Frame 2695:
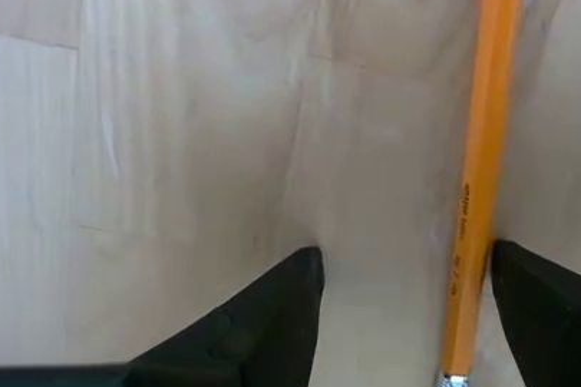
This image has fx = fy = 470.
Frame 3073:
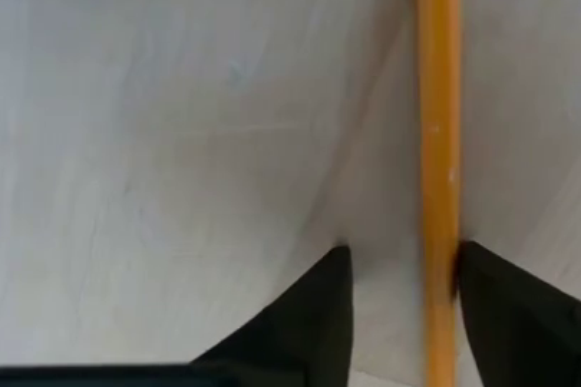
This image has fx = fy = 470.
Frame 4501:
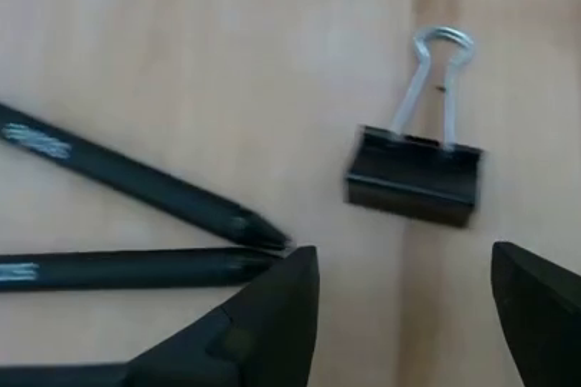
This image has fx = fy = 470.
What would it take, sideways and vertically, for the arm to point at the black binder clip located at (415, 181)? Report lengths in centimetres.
Right by 0.4 cm, then up by 1.5 cm.
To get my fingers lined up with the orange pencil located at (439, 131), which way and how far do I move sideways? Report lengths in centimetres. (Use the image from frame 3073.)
Right by 0.3 cm.
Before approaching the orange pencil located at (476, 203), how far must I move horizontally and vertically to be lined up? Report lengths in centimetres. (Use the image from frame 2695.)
Right by 1.3 cm, then up by 2.0 cm.
